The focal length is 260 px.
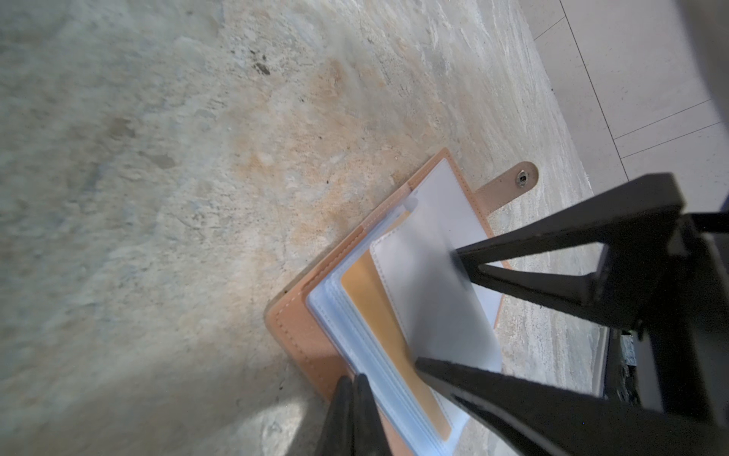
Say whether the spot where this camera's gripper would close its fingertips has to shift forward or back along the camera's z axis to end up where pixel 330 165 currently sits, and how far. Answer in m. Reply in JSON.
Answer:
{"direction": "forward", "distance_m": 0.028}

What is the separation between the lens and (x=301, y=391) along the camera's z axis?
9.2 cm

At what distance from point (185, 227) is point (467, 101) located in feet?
0.825

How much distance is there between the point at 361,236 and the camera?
11.9 centimetres

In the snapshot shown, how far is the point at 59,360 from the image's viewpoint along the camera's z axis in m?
0.061

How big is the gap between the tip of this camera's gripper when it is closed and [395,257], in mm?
54

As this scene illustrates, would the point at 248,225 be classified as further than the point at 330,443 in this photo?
Yes

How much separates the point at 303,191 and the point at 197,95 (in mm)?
50

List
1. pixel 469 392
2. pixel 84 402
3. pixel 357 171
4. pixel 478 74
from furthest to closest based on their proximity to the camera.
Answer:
pixel 478 74 > pixel 357 171 > pixel 469 392 > pixel 84 402

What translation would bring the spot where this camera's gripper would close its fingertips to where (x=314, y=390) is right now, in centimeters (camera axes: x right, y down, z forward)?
(-1.3, 0.0, 0.1)

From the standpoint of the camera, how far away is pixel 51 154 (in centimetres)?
6.8

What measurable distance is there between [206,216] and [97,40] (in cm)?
6.0

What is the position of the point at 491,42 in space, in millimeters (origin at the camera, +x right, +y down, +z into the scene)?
(177, -235, 320)

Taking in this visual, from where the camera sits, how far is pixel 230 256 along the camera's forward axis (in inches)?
3.46

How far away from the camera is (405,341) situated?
111 millimetres

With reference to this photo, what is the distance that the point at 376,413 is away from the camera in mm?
73

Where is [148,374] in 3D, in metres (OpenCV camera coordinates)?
(-0.055, 0.034, 0.069)

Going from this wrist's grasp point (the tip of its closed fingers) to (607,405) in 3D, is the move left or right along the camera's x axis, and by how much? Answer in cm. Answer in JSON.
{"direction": "right", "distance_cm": 6.1}

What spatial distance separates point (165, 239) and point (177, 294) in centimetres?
1.6

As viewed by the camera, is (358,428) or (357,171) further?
(357,171)

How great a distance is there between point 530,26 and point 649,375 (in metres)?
0.664

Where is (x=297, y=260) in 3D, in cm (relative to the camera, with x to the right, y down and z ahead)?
(-2.2, 0.7, 10.2)

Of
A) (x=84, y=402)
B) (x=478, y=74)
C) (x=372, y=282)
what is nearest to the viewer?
(x=84, y=402)

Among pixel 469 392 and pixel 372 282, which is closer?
pixel 469 392

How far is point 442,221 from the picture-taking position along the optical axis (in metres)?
0.153

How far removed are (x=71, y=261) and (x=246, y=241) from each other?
44mm

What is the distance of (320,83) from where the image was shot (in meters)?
0.131
